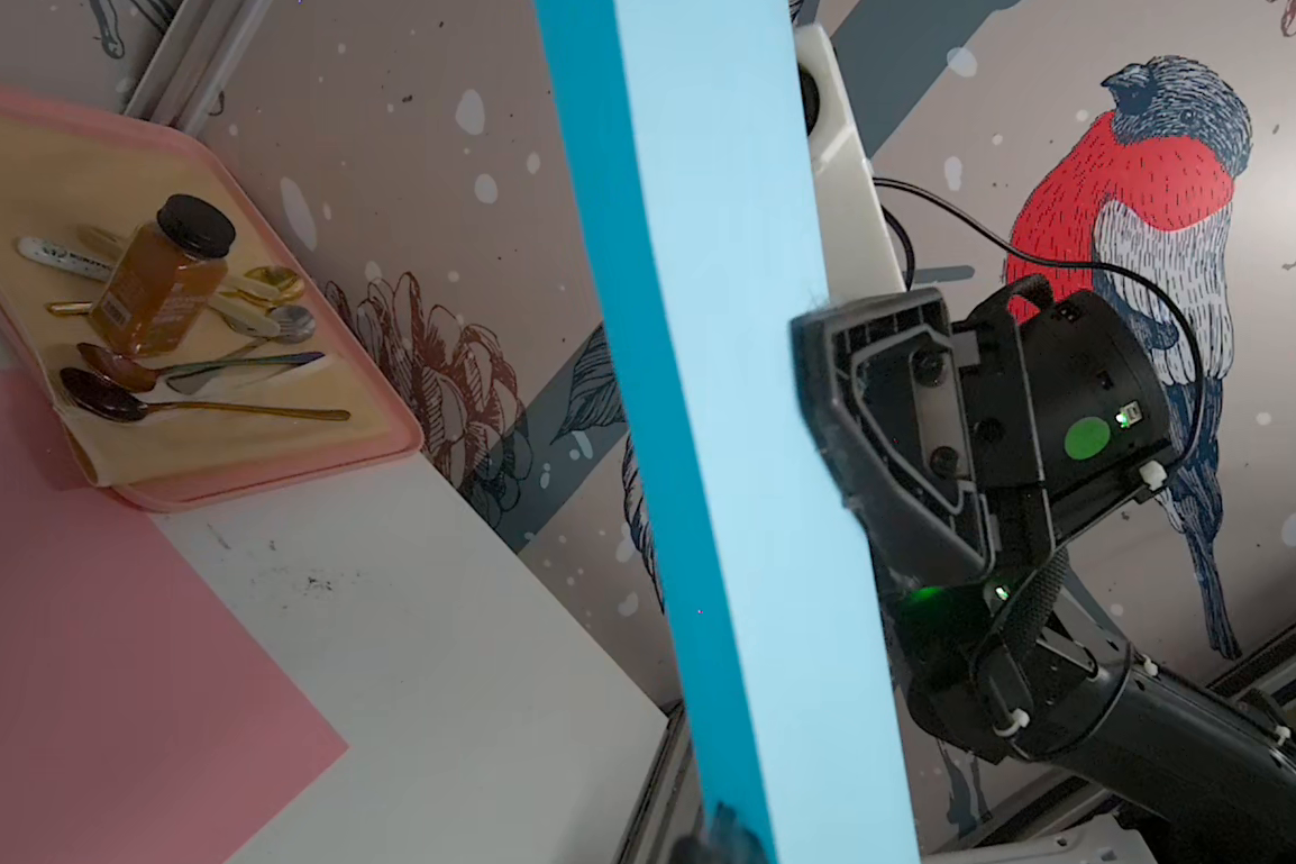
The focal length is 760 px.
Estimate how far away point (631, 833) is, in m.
0.58
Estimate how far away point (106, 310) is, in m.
0.51
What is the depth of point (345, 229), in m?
0.72
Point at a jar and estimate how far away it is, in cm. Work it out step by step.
Location: (169, 273)
Opposite edges: (122, 353), (209, 204)
Size in the image = sqrt((209 - 122)**2 + (353 - 204)**2) = 173 px
Physical size ~ 11.1 cm
Depth = focal length * physical size / size in the image = 760 * 11.1 / 173 = 48.8 cm
